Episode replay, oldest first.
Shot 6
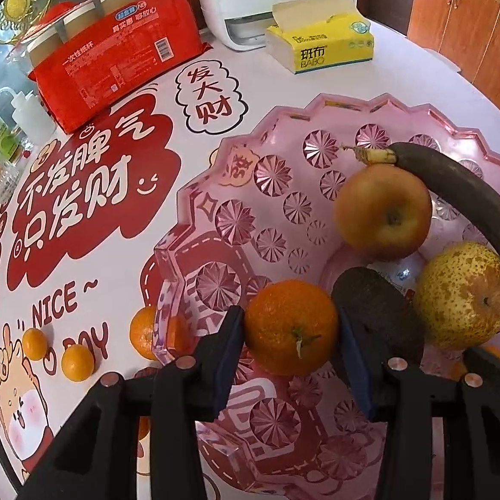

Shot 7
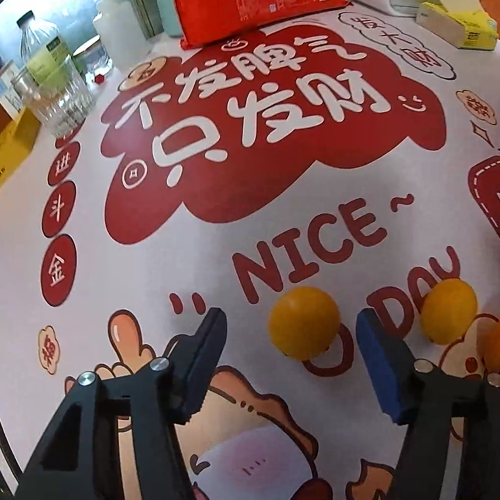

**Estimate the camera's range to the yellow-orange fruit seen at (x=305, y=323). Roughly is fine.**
4 in

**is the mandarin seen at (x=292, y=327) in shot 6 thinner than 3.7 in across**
yes

